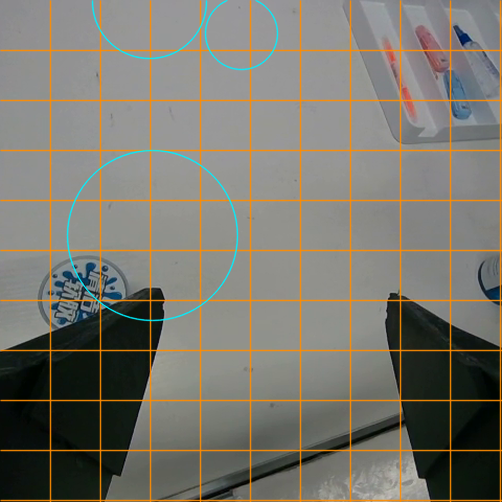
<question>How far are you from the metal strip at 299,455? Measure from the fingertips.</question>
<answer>28.6 centimeters</answer>
